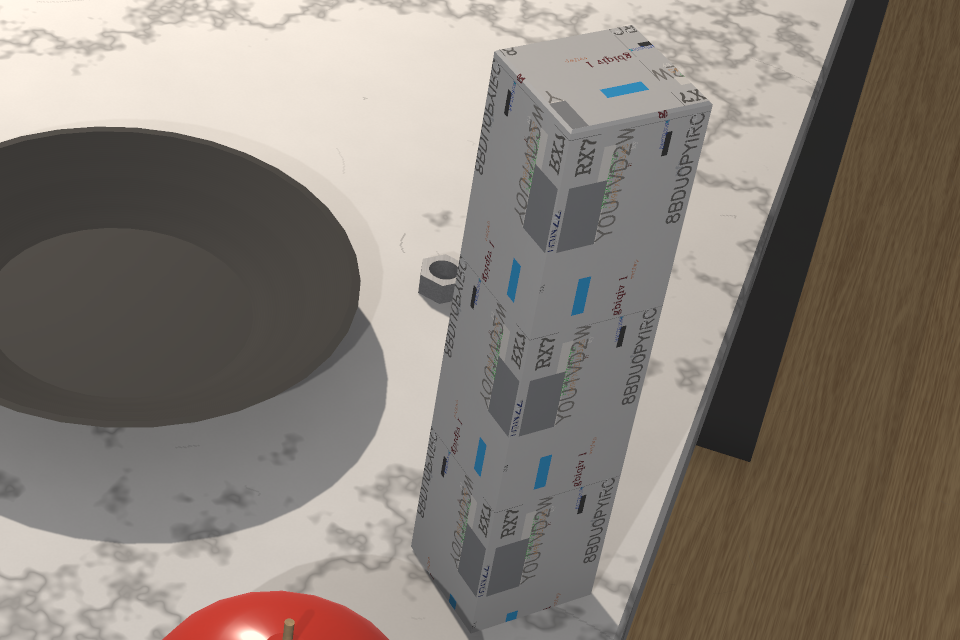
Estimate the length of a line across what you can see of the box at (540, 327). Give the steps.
Physical span ≈ 5.7 cm
Endpoints: (451, 312), (652, 346)
Apparent span = sqrt((652 - 451)^2 + (346 - 312)^2) = 204 px
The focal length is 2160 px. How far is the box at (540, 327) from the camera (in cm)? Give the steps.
Depth = focal length * physical span / apparent span = 2160 * 5.7 / 204 = 60.4 cm
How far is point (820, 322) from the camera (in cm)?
184.6
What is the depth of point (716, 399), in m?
1.67
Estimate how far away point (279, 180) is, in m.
0.77
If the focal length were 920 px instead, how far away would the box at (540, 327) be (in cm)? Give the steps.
Depth = focal length * physical span / apparent span = 920 * 5.7 / 204 = 25.7 cm
